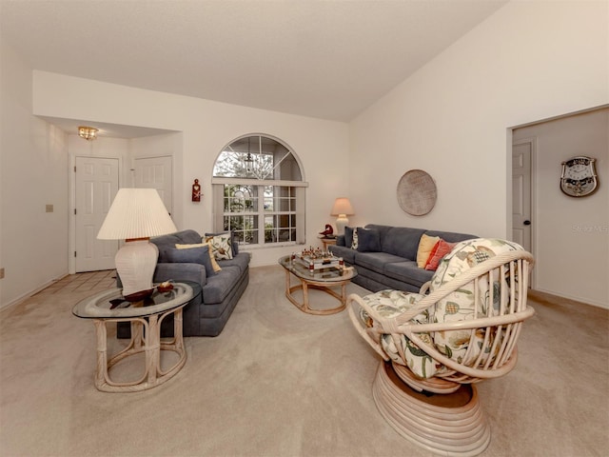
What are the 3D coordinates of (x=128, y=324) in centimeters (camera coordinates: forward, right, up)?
(209, -150, -82)

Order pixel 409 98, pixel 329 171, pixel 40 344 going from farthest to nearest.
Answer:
1. pixel 329 171
2. pixel 409 98
3. pixel 40 344

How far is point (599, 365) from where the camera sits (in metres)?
1.75

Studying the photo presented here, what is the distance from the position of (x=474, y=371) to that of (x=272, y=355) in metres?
1.33

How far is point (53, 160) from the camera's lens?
12.6ft

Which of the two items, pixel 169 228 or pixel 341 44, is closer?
pixel 169 228

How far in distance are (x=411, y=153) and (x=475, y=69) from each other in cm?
122

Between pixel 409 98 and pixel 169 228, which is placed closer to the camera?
pixel 169 228

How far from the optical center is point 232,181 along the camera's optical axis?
451cm

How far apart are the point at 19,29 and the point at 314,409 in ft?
15.2

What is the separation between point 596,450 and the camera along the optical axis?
1.14 m

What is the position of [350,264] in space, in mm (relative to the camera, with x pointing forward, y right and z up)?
(3838, 721, -558)

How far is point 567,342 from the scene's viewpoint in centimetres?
204

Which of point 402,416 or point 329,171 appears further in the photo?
point 329,171

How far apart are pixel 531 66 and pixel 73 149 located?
257 inches

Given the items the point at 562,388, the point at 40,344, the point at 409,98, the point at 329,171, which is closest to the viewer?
the point at 562,388

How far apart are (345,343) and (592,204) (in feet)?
10.7

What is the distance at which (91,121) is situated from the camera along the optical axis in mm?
3680

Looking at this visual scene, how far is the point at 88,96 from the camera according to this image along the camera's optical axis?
3625 mm

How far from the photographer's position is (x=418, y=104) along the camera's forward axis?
3.69 meters

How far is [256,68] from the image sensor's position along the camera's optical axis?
3.42 metres

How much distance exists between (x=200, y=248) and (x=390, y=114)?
3768 mm

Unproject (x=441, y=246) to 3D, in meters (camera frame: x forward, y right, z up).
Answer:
(2.80, 1.56, -0.20)
